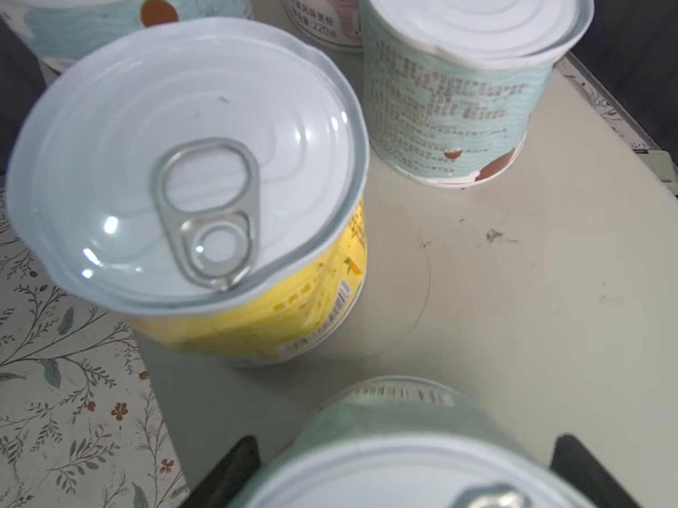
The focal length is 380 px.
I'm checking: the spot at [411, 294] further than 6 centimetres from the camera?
Yes.
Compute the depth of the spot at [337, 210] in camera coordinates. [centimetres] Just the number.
9
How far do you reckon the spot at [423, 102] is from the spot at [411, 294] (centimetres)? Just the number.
6
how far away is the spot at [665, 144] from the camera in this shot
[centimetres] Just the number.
59
